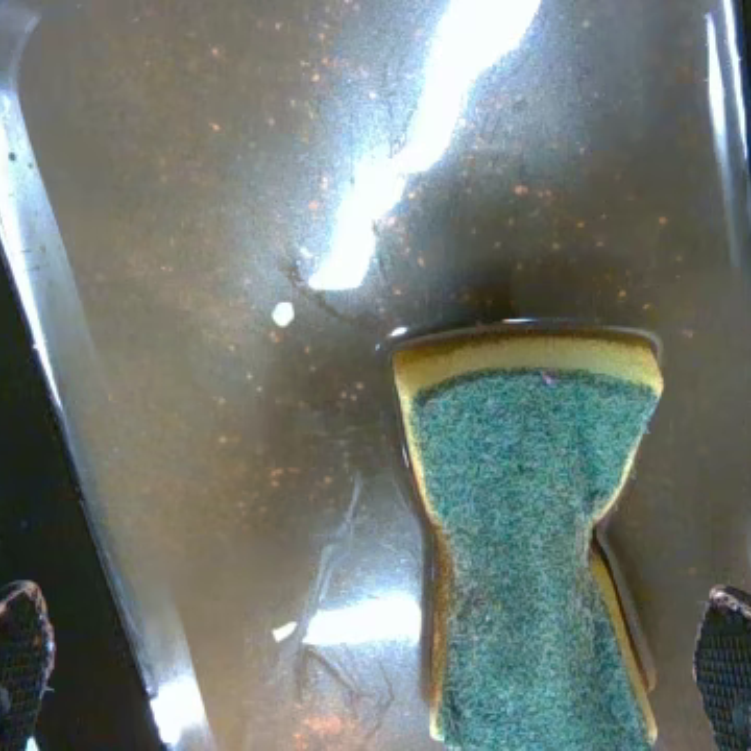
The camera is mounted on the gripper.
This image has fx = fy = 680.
TCP correction for the glossy black tray at (x=188, y=313) (inches; positive means right and down): -1.7, -0.6
the green-and-yellow sponge at (x=528, y=520) distance along gripper axis (inches): 1.9
the green-and-yellow sponge at (x=528, y=520) left-right relation to gripper: right
